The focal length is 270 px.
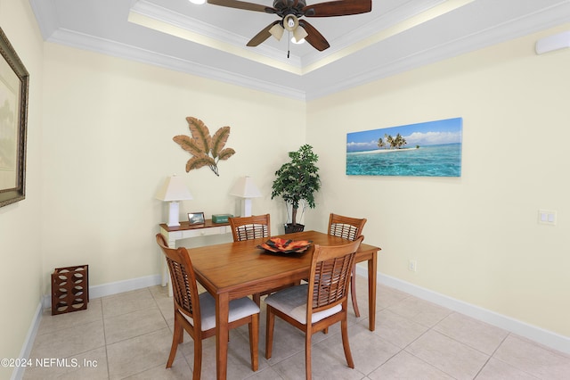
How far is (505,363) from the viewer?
2.03 m

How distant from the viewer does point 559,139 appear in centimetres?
221

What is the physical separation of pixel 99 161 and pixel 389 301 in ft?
11.5

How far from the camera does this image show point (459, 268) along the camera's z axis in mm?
2811

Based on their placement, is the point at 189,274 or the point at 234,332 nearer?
the point at 189,274

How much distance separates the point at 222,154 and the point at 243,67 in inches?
46.0

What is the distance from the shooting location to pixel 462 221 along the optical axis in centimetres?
278

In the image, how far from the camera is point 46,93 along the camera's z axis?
8.72 ft

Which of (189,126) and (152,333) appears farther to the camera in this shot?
(189,126)

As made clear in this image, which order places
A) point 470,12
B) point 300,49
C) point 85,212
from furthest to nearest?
point 300,49 → point 85,212 → point 470,12

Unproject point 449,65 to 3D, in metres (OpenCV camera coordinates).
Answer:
(1.72, -1.30, 2.86)

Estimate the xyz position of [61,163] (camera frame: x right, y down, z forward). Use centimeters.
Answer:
(-224, -26, 274)

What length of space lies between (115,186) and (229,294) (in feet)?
7.33

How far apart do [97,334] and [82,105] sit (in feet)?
7.28

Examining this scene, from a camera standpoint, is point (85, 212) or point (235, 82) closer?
point (85, 212)

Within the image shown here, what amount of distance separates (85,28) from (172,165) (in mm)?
1551

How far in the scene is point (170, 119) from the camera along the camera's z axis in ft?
11.0

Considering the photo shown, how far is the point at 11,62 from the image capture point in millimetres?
1509

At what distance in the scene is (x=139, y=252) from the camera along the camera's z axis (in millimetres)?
3203

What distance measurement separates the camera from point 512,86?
2441mm

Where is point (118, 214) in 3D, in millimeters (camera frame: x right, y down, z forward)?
(-1863, 275, 3059)

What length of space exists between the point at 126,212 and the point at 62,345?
1.37 meters

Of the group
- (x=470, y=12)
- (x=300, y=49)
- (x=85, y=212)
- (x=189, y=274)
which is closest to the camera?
(x=189, y=274)
